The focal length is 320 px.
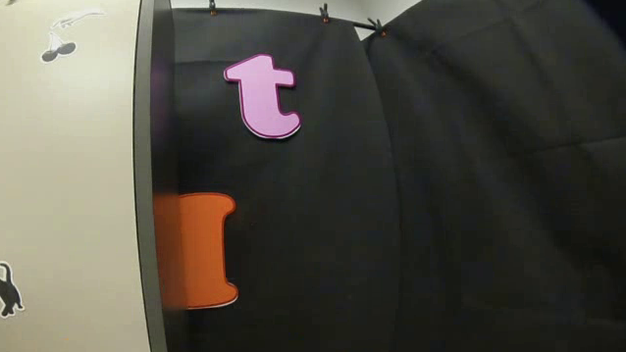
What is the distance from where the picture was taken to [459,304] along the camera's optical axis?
2.449 ft

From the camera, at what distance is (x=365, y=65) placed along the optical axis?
3.494 feet

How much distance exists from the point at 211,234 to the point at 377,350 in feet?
2.11

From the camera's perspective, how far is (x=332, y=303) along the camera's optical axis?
31.61 inches

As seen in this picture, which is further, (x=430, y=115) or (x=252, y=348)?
(x=430, y=115)

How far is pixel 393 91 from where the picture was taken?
103.0 cm

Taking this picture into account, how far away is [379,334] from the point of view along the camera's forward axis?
0.83 m

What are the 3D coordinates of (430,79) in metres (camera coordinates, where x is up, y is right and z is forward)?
(0.359, 0.401, 0.932)

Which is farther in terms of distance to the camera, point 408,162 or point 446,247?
point 408,162

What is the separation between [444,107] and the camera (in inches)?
34.77

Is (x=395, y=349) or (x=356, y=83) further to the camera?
(x=356, y=83)

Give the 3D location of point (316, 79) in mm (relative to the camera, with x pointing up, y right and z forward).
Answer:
(348, 29, 970)

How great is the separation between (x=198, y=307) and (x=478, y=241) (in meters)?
0.75

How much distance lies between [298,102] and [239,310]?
2.242 feet

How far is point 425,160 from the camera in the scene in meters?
0.93

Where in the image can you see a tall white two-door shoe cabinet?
(24,262)

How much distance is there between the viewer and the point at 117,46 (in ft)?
0.90

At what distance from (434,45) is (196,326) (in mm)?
1177
